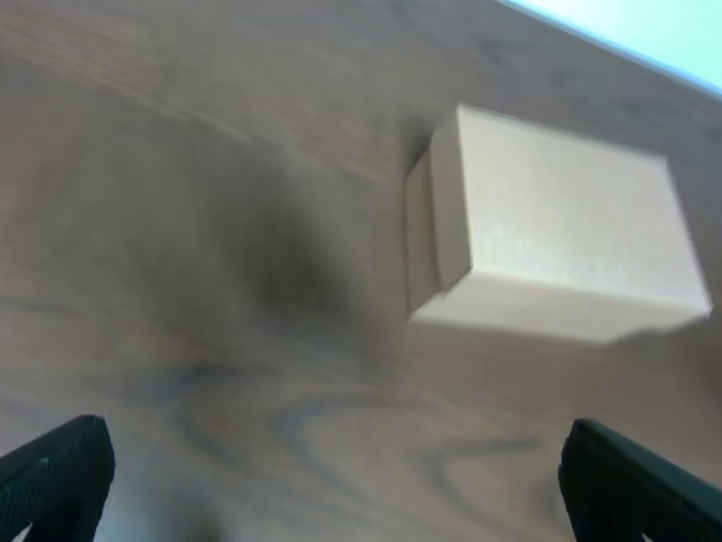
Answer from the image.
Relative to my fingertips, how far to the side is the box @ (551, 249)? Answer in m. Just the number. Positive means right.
+0.146
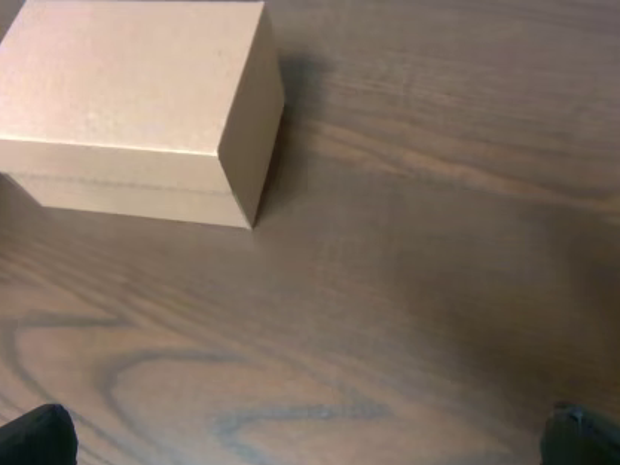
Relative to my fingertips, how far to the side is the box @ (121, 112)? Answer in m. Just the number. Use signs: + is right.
-0.118
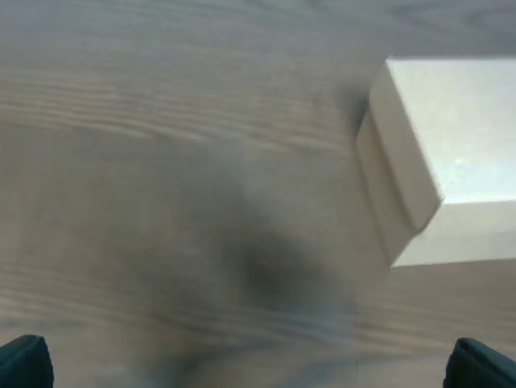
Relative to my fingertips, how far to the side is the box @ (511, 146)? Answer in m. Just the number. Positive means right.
+0.179
